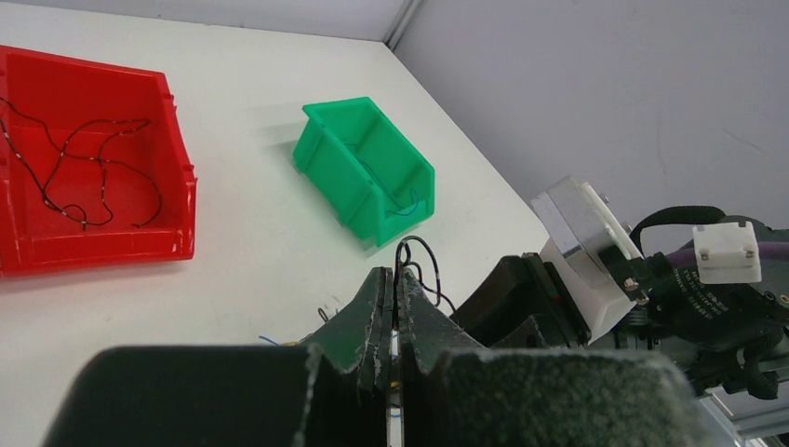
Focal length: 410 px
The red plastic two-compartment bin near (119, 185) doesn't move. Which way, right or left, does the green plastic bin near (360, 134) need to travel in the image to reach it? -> Left
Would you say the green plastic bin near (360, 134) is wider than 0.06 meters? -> Yes
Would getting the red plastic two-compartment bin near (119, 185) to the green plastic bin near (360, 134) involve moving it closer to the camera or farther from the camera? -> Farther
